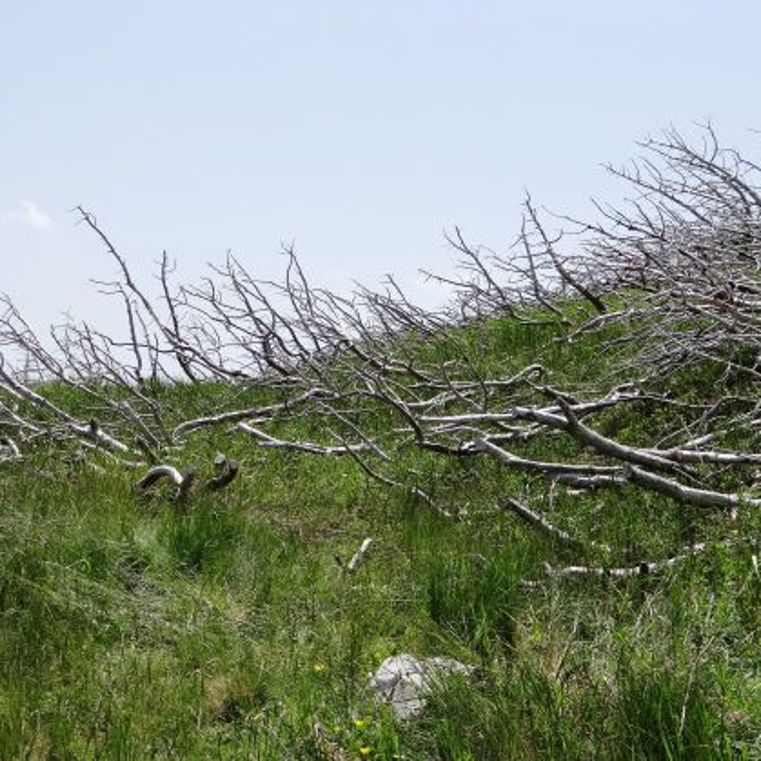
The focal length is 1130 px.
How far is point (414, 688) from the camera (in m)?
3.60
